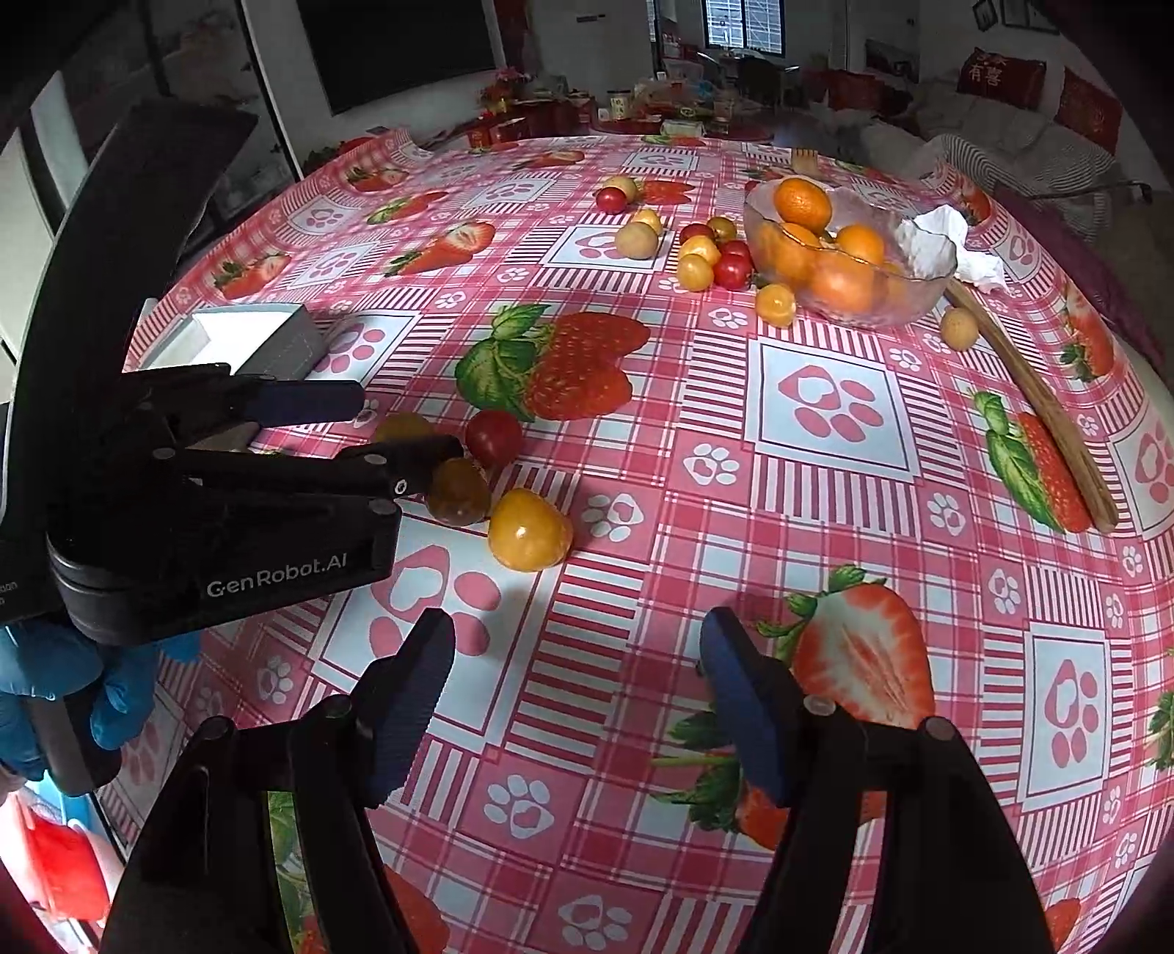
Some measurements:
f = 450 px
(1) Excluding the object nearer the left edge of the view, which one remains, the yellow-orange tomato at pixel x=532, y=534 or the orange fruit at pixel x=800, y=203?
Solution: the orange fruit
(2) If I want to set a napkin beside the orange fruit at pixel x=800, y=203 on the side facing the yellow-orange tomato at pixel x=532, y=534, which side of the orange fruit at pixel x=800, y=203 is that in the image, left or right?
Solution: left
(3) If the camera's near clipping plane were pushed steadily outward, which of the yellow-orange tomato at pixel x=532, y=534 or the orange fruit at pixel x=800, y=203 would get clipped first?
Solution: the yellow-orange tomato
(4) Suppose you list the objects from nearest to farthest relative to the camera. Is the yellow-orange tomato at pixel x=532, y=534 listed later than the orange fruit at pixel x=800, y=203?
Solution: no
